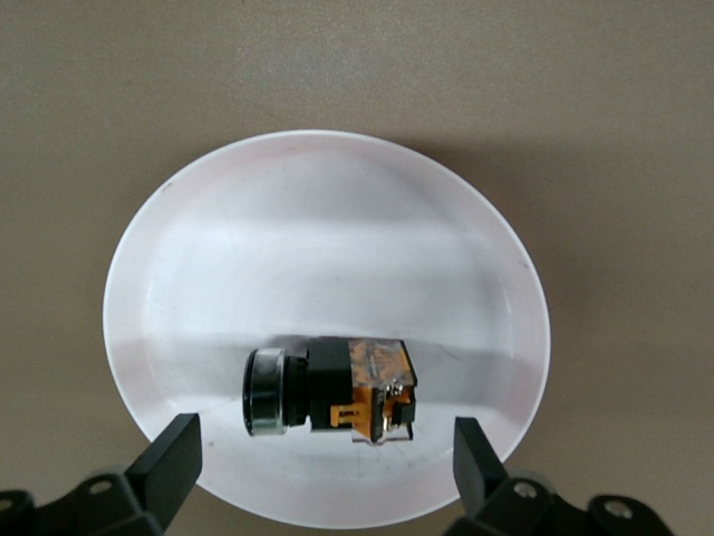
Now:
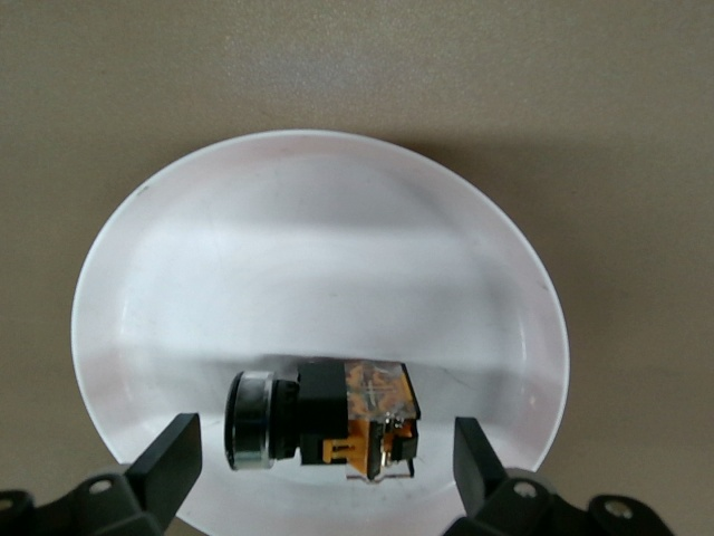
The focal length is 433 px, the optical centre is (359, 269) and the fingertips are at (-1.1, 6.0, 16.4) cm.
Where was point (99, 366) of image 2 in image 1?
[127, 349]
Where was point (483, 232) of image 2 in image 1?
[472, 220]
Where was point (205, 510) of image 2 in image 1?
[223, 480]
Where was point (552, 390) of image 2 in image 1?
[536, 363]
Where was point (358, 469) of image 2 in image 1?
[362, 433]
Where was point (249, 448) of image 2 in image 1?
[265, 415]
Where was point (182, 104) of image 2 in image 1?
[199, 109]
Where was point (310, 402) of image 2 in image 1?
[319, 373]
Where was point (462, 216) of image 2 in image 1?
[452, 205]
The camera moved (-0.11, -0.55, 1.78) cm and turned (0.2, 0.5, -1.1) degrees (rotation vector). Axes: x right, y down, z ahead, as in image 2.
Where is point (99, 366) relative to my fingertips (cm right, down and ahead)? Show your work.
Match in image 1: (127, 349)
Lens distortion: small
With the camera's turn undone = (127, 349) rotated by (-0.2, -0.5, 1.1) degrees = (120, 346)
Parallax in x = 120 - 99 = 21 px
Pixels from centre = 120 - 359 = -239 px
Depth = (focal length × move right - pixels from centre × move ahead) / parallax = (433 × (-0.11) - (-239) × 1.78) / 21 = (-47.63 - (-425.42)) / 21 = 377.79 / 21 = 18.0 cm
Right of the camera = (x - centre x) × depth / focal length = (99 - 359) × 18.0 / 433 = -10.8 cm
Down from the camera = (y - centre y) × depth / focal length = (366 - 269) × 18.0 / 433 = 4.0 cm
Offset = (right, down, depth) - fingertips = (-10.8, 4.0, 18.0) - (-1.1, 6.0, 16.4) = (-9.7, -2.0, 1.6) cm
If I closed now, would that point be between the fingertips? no
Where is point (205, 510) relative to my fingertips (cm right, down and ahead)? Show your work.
Match in image 1: (223, 480)
Lens distortion: small
With the camera's turn undone = (223, 480) rotated by (-0.2, -0.5, 1.1) degrees = (215, 480)
Parallax in y = 480 - 510 = -30 px
Pixels from centre = 480 - 269 = 211 px
Depth = (focal length × move down - pixels from centre × move ahead) / parallax = (433 × (-0.55) - 211 × 1.78) / (-30) = (-238.15 - 375.58) / (-30) = -613.73 / (-30) = 20.5 cm
Right of the camera = (x - centre x) × depth / focal length = (205 - 359) × 20.5 / 433 = -7.3 cm
Down from the camera = (y - centre y) × depth / focal length = (510 - 269) × 20.5 / 433 = 11.4 cm
Offset = (right, down, depth) - fingertips = (-7.3, 11.4, 20.5) - (-1.1, 6.0, 16.4) = (-6.2, 5.4, 4.1) cm
If I closed now, would that point be between the fingertips? no
